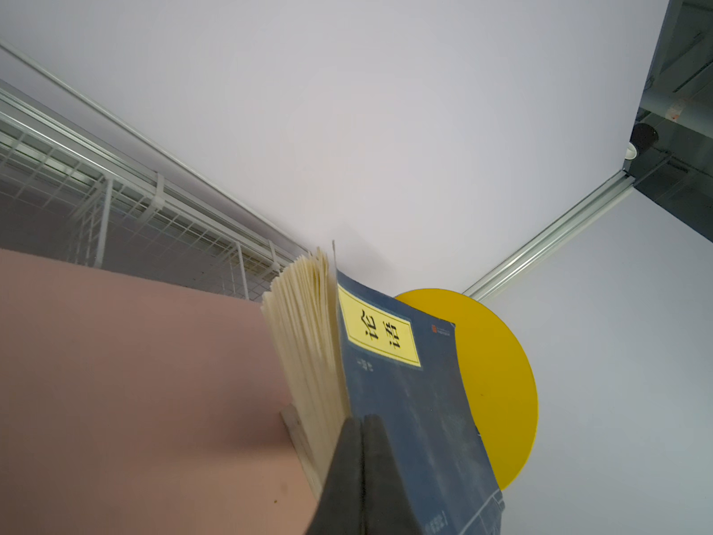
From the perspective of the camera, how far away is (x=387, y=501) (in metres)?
0.062

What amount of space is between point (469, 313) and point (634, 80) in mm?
432

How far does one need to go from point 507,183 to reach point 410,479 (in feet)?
1.476

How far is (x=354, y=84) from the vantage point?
0.273m

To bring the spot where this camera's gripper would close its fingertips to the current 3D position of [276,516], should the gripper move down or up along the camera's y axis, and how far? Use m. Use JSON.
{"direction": "down", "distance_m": 0.051}

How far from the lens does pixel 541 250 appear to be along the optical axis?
624 millimetres

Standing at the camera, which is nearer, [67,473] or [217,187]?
[67,473]

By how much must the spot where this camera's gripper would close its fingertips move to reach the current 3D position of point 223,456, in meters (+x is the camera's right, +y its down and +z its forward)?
(-0.056, 0.025, 0.033)

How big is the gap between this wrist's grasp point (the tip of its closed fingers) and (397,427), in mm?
50

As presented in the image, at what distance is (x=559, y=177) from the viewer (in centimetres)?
51.4

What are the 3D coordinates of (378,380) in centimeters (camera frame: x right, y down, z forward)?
(1.0, 4.8, 13.9)

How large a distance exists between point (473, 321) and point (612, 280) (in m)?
0.452

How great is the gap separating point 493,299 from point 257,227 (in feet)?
1.757

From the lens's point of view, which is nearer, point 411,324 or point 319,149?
point 411,324

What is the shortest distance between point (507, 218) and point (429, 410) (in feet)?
1.507

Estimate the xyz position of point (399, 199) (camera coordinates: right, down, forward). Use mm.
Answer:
(56, -84, 392)

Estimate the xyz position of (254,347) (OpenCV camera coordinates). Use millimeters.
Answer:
(-62, 46, 185)

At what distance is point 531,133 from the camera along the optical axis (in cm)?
41.1

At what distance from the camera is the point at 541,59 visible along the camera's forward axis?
0.339 metres

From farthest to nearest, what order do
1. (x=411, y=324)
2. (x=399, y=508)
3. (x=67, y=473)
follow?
(x=411, y=324), (x=67, y=473), (x=399, y=508)

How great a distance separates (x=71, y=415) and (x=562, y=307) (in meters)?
0.705

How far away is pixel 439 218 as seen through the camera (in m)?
0.456

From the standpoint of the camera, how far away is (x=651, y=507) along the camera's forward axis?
0.471 metres

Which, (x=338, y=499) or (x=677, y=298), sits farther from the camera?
(x=677, y=298)

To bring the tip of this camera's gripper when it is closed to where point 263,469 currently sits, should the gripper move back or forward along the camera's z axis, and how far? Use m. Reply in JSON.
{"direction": "forward", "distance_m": 0.045}

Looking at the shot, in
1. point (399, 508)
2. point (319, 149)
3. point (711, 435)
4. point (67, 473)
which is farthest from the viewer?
point (711, 435)

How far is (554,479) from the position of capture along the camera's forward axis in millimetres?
532
